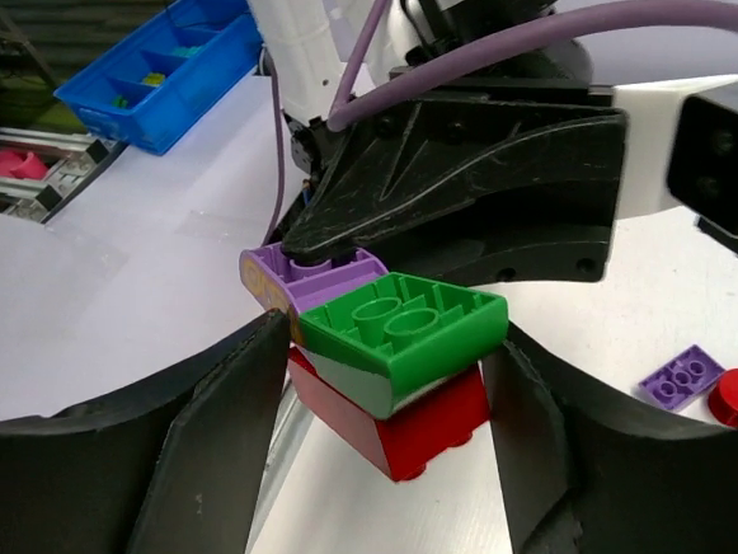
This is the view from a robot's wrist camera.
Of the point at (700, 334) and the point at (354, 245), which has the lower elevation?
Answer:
the point at (700, 334)
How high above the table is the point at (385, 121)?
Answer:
31.9 cm
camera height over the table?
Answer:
43.4 cm
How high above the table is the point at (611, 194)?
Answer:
28.7 cm
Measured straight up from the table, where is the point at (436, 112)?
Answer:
32.1 cm
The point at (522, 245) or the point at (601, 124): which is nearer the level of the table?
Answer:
the point at (522, 245)
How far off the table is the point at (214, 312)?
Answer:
0.0 cm
